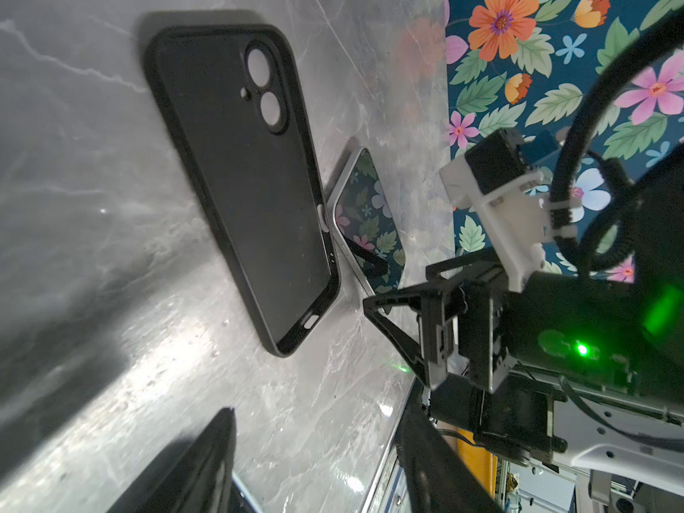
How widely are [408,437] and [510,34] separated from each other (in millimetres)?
556

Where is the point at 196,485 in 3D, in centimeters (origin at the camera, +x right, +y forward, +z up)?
(-3.3, 6.2, -4.9)

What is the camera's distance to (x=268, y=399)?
0.538 ft

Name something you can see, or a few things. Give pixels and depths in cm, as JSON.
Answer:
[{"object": "table", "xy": [39, 178], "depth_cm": 7.8}]

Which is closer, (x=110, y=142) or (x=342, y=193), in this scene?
(x=110, y=142)

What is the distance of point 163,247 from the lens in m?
0.11

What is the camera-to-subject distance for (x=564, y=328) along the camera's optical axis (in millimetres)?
170

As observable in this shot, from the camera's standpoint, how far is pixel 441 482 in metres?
0.08

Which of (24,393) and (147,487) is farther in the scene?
(147,487)

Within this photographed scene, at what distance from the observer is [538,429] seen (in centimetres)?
31.9

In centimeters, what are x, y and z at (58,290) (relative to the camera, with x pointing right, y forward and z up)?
(-8.8, 8.2, -1.0)

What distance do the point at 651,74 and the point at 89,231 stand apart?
24.22 inches

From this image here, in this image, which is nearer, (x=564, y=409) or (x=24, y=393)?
(x=24, y=393)

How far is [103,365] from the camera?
93 mm

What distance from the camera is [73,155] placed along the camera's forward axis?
0.08 m

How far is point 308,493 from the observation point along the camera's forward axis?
0.670 ft

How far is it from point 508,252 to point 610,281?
0.177ft

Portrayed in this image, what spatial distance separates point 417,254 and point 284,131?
0.27 m
